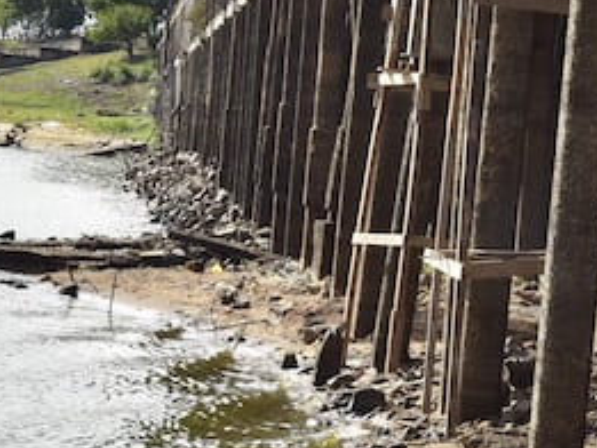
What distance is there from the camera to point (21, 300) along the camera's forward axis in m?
22.6

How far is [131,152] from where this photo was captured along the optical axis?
235 feet

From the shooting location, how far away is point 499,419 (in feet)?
40.3

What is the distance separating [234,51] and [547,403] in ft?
94.0

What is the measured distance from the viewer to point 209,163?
146 feet

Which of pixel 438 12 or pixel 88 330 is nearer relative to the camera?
pixel 438 12

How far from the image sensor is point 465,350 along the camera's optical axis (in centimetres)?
1219

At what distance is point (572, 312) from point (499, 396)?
9.27 feet

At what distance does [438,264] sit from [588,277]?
7.50ft

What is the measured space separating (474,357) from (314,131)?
1004cm

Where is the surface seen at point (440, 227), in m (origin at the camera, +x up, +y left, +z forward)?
(-0.03, -1.09, 12.41)

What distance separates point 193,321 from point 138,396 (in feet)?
17.1

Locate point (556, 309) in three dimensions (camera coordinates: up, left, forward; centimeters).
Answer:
(-52, -157, 975)

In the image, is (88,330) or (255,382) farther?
(88,330)

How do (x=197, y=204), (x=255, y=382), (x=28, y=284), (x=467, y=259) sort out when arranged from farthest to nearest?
(x=197, y=204), (x=28, y=284), (x=255, y=382), (x=467, y=259)

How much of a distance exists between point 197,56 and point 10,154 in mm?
12917

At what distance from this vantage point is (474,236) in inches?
461

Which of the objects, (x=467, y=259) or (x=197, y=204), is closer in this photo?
(x=467, y=259)

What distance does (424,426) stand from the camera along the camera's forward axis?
1296 centimetres

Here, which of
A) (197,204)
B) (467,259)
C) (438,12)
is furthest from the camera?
(197,204)

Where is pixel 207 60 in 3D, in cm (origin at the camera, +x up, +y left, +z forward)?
(530, 296, 5273)

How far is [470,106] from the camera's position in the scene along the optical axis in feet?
39.7

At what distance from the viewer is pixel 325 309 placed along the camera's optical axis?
19.7m
